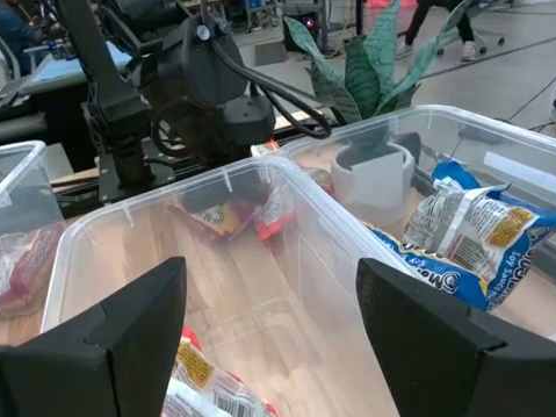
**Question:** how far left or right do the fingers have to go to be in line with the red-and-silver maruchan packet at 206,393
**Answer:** left: 3.0 centimetres

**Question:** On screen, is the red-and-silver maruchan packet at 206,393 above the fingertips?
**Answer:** no

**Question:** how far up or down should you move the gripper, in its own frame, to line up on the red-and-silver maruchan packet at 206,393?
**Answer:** down: 11.7 centimetres

